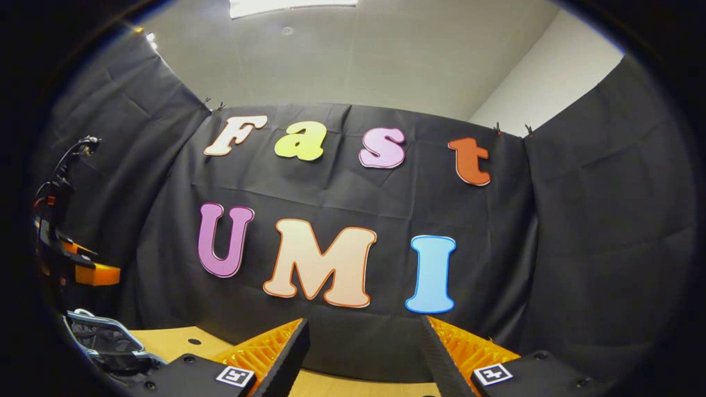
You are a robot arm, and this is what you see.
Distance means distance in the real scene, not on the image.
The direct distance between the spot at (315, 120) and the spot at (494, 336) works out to 136 centimeters.
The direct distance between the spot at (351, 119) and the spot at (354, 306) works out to 91 centimeters.
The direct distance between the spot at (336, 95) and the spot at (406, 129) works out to 184 centimeters.
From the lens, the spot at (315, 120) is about 103 centimeters away.
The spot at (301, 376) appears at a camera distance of 50 centimeters.
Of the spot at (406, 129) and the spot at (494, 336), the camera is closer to the spot at (494, 336).
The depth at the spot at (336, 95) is 243 centimeters.
